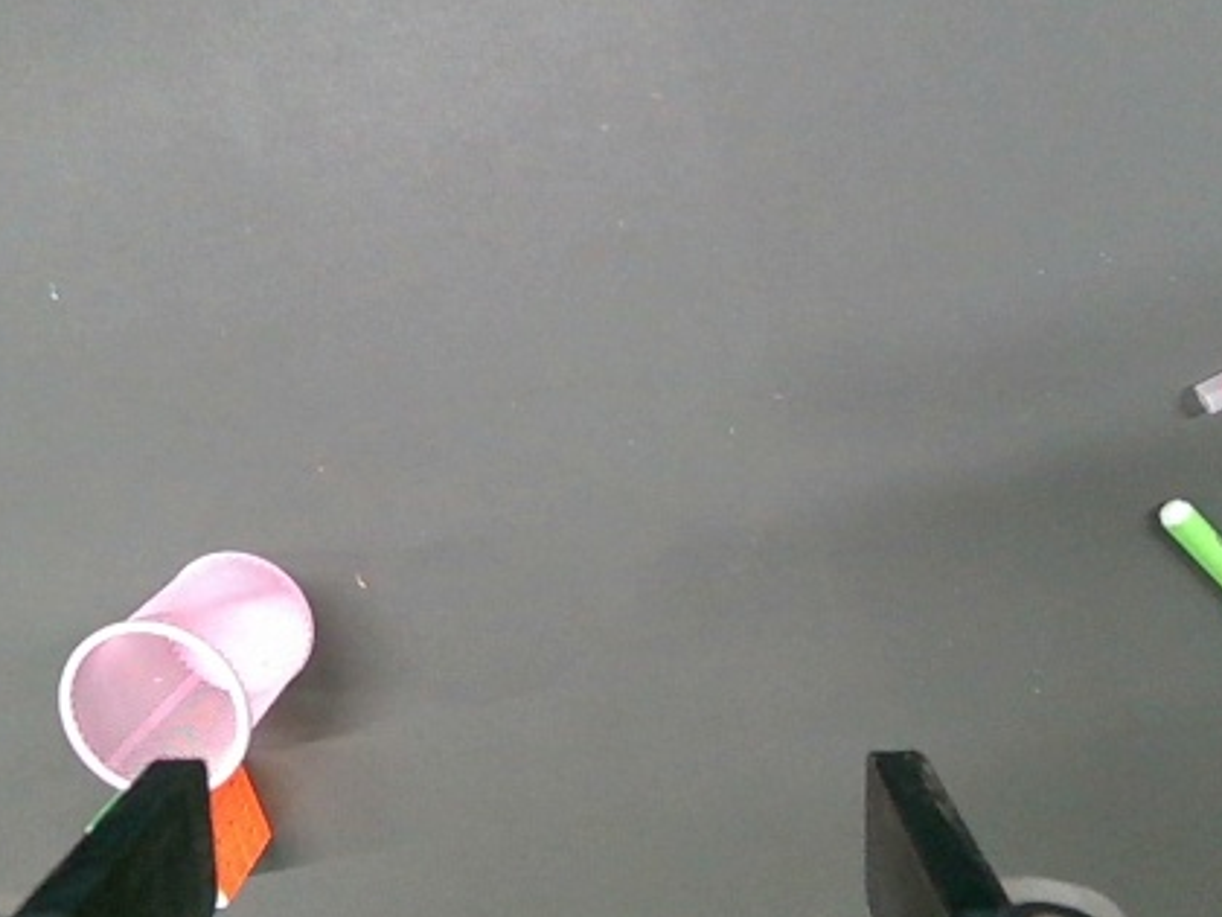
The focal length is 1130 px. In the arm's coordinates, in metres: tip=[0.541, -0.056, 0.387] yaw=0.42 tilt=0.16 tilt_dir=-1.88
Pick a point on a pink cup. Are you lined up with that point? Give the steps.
Pink cup: pixel (176, 682)
Going straight down, the gripper lands at: (680, 364)
Error right in the image ≈ -0.247 m
Error up in the image ≈ -0.151 m
Image right, in the arm's axes = (cos(yaw), sin(yaw)) = (cos(0.42), sin(0.42)) = (0.913, 0.408)
Image up, in the arm's axes = (-sin(yaw), cos(yaw)) = (-0.408, 0.913)
Move = error right × image right + error up × image up = -0.247 × (0.913, 0.408) + (-0.151) × (-0.408, 0.913) = (-0.164, -0.239) m
New position = tip + move = (0.541, -0.056) + (-0.164, -0.239) = (0.377, -0.295) m
Distance to move = √((-0.164)² + (-0.239)²) = 0.290 m
Lined up (within 0.02 m)? 0.290 ≥ 0.02, so no
